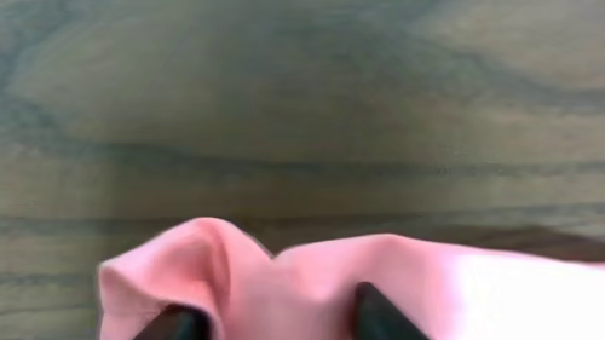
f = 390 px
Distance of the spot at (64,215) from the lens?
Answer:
100 mm
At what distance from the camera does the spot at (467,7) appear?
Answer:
112 mm
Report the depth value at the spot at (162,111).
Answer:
104 mm
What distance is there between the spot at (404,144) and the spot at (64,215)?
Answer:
93 mm
